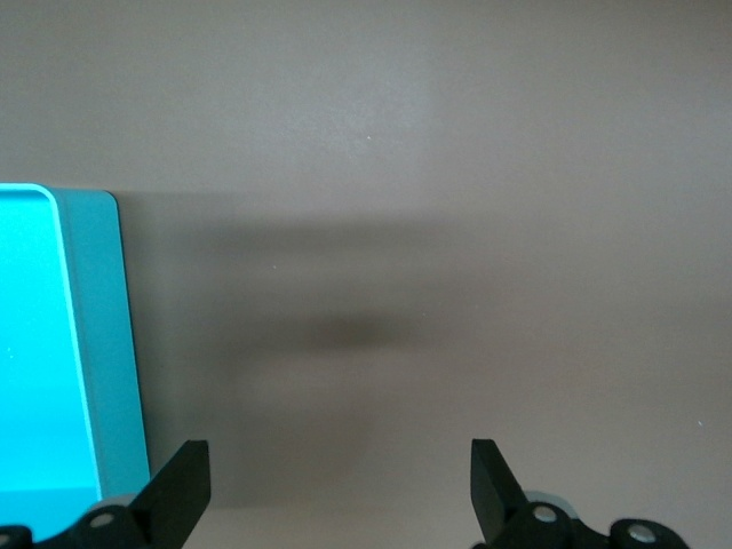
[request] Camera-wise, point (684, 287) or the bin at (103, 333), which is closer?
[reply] That would be the bin at (103, 333).
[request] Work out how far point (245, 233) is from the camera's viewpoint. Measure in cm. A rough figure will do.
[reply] Approximately 41 centimetres.
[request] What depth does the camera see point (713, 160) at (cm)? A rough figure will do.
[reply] 42 centimetres.
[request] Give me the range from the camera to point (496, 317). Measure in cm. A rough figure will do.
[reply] It's about 44 centimetres away.
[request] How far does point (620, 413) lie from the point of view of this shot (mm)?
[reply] Approximately 483 millimetres.
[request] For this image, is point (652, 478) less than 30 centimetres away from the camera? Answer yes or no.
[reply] No
